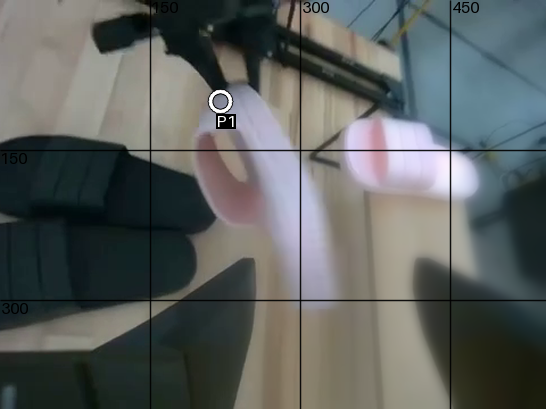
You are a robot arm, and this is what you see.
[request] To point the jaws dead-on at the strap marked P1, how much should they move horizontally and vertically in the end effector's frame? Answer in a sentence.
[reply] Move 7.9 centimetres to the left and 3.0 centimetres up.
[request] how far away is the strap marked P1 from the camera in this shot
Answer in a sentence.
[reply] It's roughly 29.5 centimetres from the lens.
